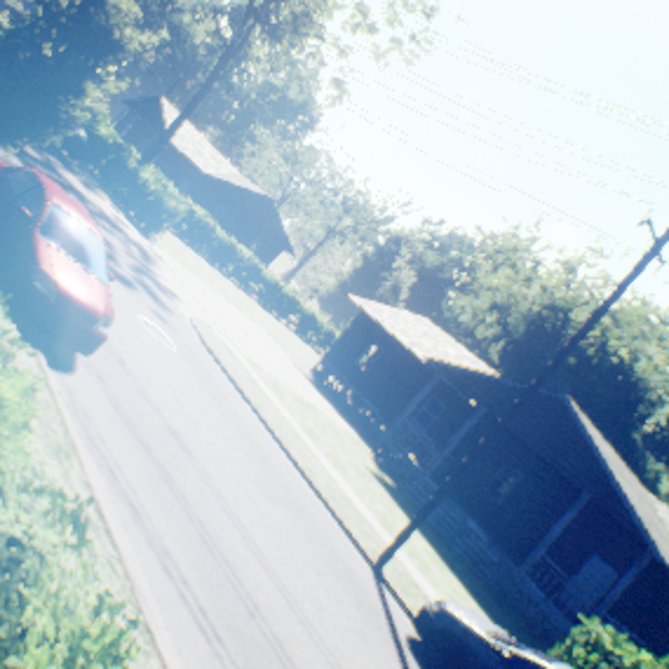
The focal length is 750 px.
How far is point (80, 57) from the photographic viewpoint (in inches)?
477

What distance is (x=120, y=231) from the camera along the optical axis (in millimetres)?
28375

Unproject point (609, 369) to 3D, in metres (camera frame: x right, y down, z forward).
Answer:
(21.18, 2.12, 62.92)

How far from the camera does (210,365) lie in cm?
2065

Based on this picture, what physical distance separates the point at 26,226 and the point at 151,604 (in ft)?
21.0

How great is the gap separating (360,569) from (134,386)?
5.79 metres

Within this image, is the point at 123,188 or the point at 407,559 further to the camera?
the point at 123,188

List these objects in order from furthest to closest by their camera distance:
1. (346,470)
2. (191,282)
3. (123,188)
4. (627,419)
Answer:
(627,419) → (123,188) → (191,282) → (346,470)

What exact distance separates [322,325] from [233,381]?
132 feet

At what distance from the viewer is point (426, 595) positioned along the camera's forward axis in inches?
707

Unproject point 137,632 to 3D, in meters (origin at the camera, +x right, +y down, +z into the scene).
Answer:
(-1.78, 2.55, 7.03)

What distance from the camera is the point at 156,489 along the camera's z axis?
34.0 feet

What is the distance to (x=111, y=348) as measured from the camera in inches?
555

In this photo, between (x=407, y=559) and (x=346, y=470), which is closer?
(x=407, y=559)

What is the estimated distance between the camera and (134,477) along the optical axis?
10092 mm

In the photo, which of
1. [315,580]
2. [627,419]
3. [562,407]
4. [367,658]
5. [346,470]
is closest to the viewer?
[367,658]

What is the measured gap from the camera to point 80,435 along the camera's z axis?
32.0 ft

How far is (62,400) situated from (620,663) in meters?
12.9

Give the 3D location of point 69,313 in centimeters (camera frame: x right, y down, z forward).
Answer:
(-401, -36, 1103)

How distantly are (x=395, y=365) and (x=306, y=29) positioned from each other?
18378mm

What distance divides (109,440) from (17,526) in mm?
7364

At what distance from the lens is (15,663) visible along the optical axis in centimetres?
273

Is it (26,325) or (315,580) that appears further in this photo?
(315,580)
